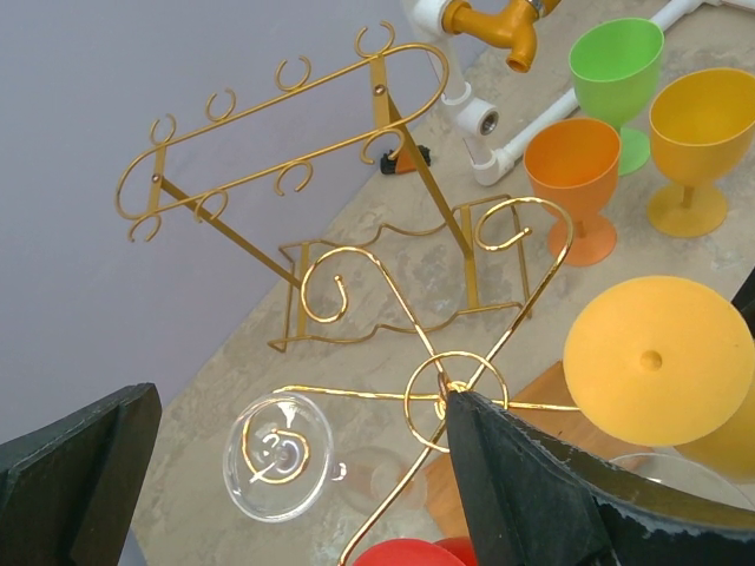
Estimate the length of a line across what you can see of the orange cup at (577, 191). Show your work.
Real size: about 7.4 cm
Edge pixels: (533, 189), (612, 193)
Apparent size = sqrt((612 - 533)^2 + (193 - 189)^2) = 79 px
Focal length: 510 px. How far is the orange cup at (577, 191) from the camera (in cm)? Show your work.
Depth = focal length * real size / apparent size = 510 * 7.4 / 79 = 47.8 cm
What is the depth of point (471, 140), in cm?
60.7
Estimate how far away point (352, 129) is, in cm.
73.7
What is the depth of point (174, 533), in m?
0.692
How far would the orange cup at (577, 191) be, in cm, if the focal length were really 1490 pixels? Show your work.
Depth = focal length * real size / apparent size = 1490 * 7.4 / 79 = 139.6 cm
